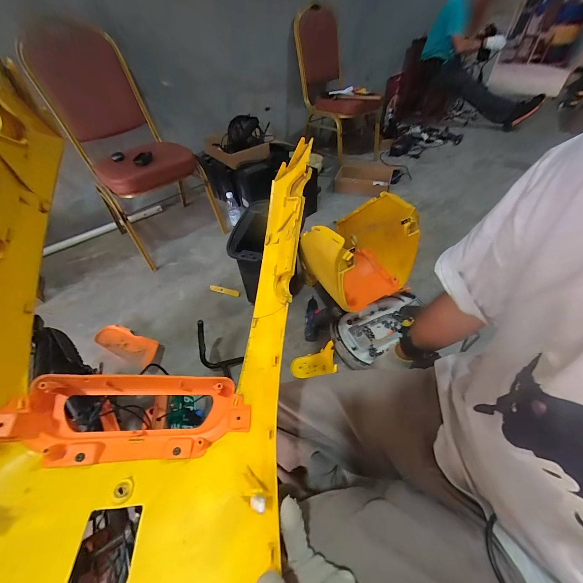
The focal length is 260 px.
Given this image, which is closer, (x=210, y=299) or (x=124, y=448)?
(x=124, y=448)

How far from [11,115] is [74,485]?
396 mm

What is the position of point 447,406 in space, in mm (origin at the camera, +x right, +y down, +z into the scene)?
(230, 170, 389)

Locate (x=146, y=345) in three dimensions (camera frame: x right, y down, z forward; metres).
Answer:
(-0.563, 0.210, 1.025)

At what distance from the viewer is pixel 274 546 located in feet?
0.807

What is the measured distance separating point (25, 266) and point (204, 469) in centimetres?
31.6

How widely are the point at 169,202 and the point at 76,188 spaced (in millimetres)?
490

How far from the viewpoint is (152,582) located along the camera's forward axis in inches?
10.04

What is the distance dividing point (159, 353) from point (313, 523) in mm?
903

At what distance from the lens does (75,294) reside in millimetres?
1255

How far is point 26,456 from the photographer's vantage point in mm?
284

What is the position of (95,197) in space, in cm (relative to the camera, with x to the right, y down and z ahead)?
(-118.5, -56.9, 158.9)

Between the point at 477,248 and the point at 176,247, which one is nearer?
the point at 477,248

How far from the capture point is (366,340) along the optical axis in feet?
2.968

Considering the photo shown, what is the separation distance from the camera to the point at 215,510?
29.5cm

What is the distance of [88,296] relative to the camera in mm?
1238

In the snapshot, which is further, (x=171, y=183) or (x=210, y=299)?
(x=171, y=183)

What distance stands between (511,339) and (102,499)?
0.497 m

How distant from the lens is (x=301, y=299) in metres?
1.129

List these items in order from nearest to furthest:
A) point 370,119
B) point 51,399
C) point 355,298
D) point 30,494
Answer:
point 30,494 → point 51,399 → point 355,298 → point 370,119

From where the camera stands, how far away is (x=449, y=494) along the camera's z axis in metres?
0.328

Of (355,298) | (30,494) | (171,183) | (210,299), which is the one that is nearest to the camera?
(30,494)

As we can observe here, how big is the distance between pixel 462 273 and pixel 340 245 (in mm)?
339
